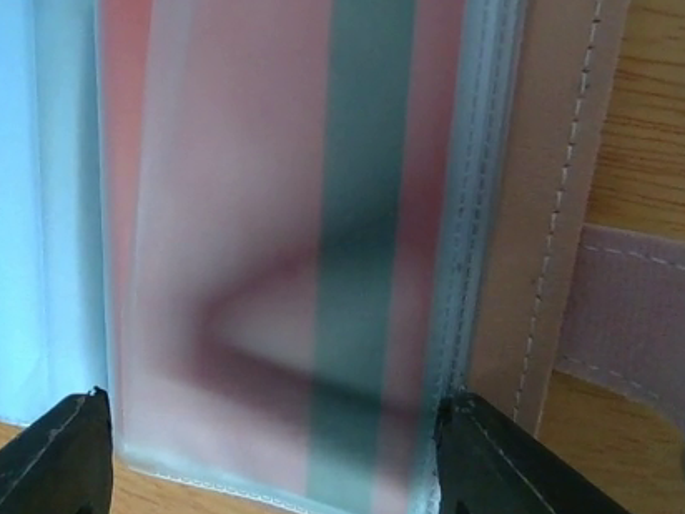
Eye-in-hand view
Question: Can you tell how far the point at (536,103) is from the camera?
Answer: 3.4in

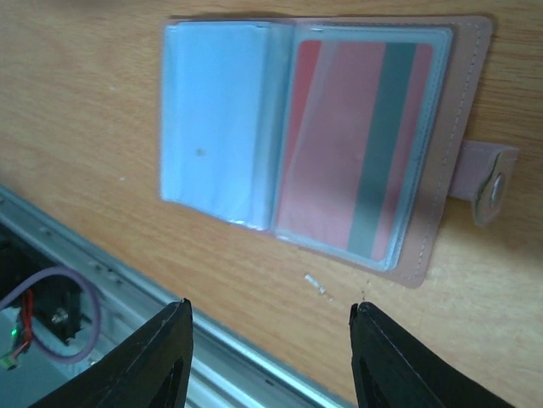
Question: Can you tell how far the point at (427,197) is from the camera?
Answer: 5.1in

